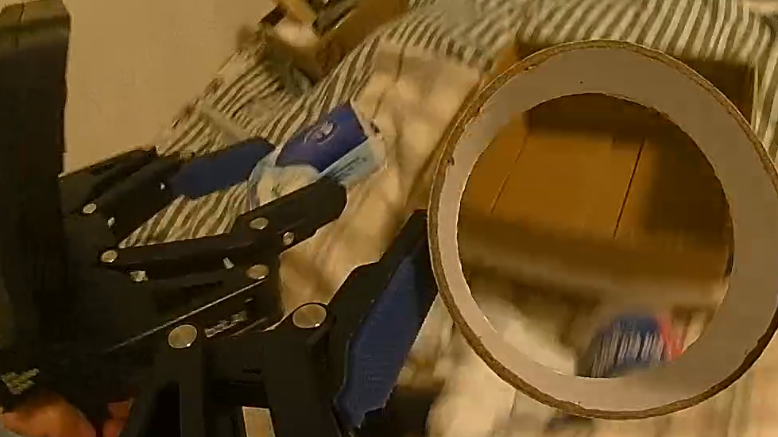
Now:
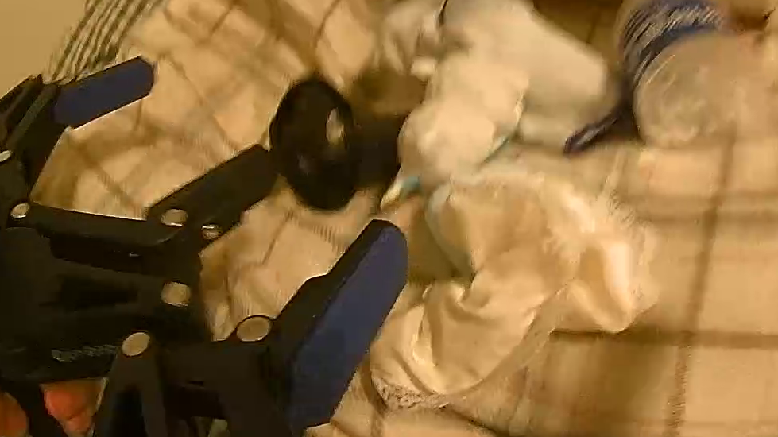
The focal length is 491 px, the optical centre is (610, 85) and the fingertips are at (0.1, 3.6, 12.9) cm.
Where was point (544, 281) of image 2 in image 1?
out of view
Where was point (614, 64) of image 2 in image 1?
[583, 364]
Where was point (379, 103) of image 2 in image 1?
[412, 379]
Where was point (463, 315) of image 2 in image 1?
out of view
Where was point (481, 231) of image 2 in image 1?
out of view
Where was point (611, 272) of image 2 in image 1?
out of view
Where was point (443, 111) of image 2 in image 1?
[456, 407]
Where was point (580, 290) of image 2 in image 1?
out of view
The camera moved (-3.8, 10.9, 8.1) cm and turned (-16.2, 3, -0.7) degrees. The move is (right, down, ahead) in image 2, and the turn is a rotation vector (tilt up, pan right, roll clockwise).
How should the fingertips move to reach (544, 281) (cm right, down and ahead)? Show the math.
Match in image 1: out of view, so can't triangulate
Estimated depth ≈ 12.8 cm
Right of the camera ≈ -1.8 cm
Down from the camera ≈ 5.4 cm
Offset = (right, down, depth) − fingertips = (-1.8, 5.4, 12.8) − (0.1, 3.6, 12.9) = (-1.9, 1.8, -0.1) cm
Is that point where the fingertips would close? maybe
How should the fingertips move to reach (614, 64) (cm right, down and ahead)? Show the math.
Match in image 1: (583, 364)
Lens distortion: too large to triangulate
Estimated depth ≈ 24.7 cm
Right of the camera = (x − centre x) × depth / focal length = (614 − 610) × 24.7 / 491 = 0.2 cm
Down from the camera = (y − centre y) × depth / focal length = (64 − 85) × 24.7 / 491 = -1.1 cm
Offset = (right, down, depth) − fingertips = (0.2, -1.1, 24.7) − (0.1, 3.6, 12.9) = (0.1, -4.7, 11.8) cm
Is that point where the fingertips would close? no
